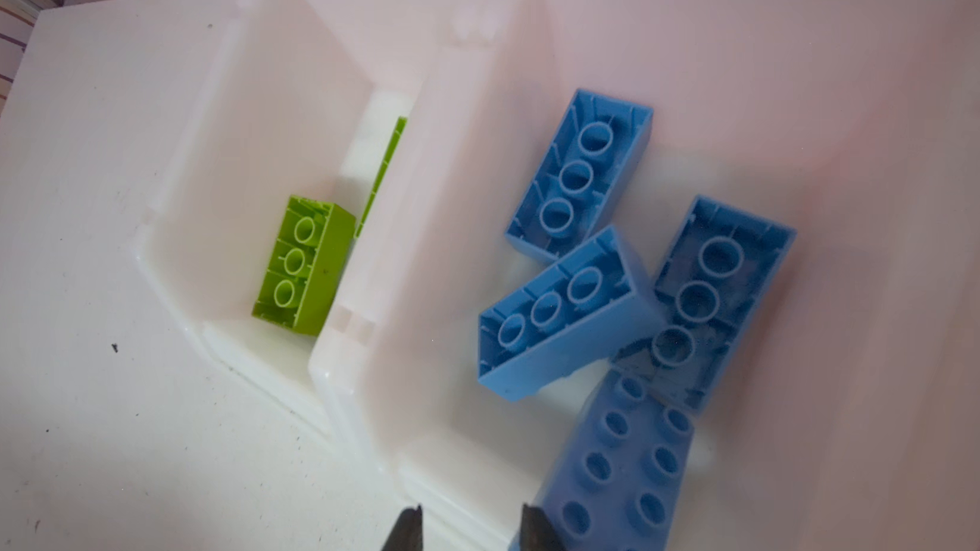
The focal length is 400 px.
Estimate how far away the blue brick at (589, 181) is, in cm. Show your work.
True size ≈ 3.3 cm
Endpoints: (543, 159), (619, 196)
Size in pixels = √((619 − 543)² + (196 − 159)²) = 85 px
Depth = focal length × true size / size in pixels = 400 × 3.3 / 85 = 15.5 cm
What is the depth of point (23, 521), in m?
0.291
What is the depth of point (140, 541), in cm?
24.4
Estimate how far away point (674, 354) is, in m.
0.134
